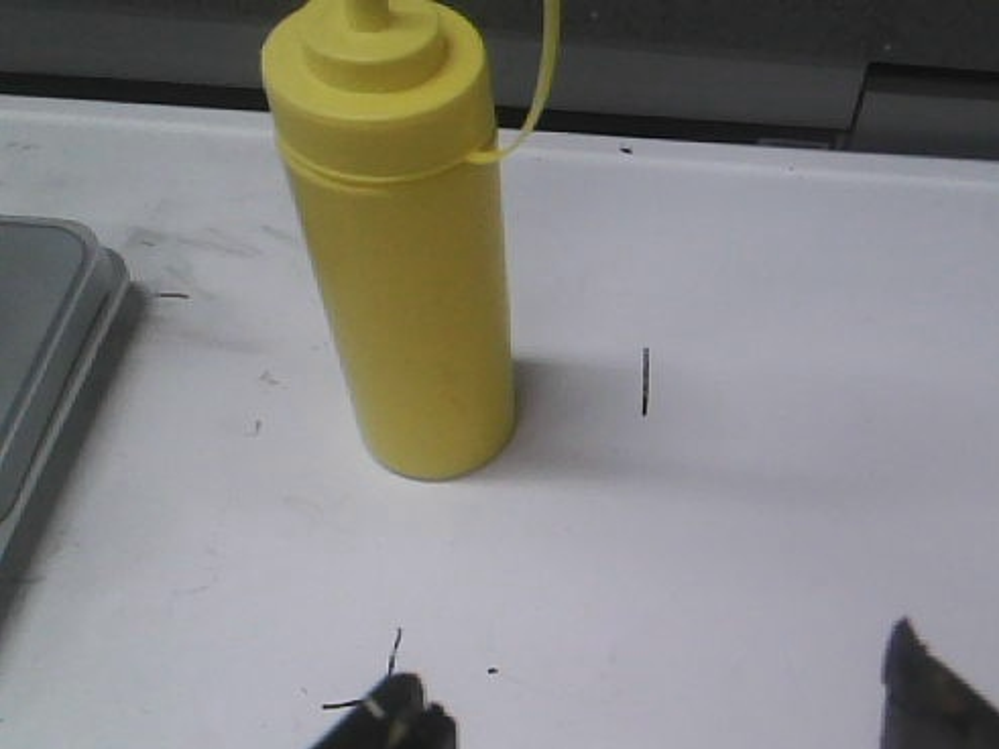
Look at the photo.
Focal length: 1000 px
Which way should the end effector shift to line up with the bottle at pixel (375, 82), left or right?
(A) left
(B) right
A
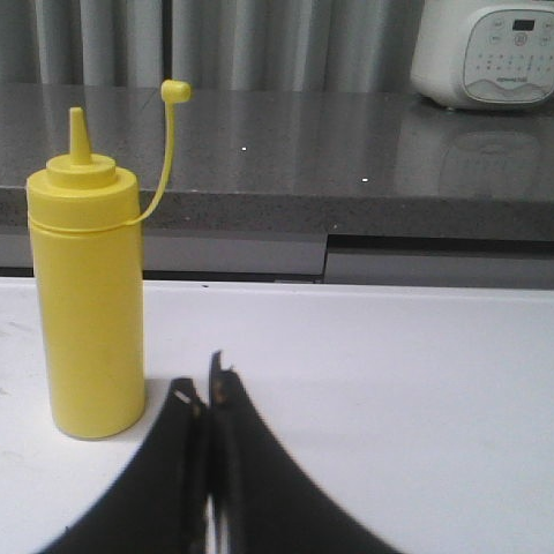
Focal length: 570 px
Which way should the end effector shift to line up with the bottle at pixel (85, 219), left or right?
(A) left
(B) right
A
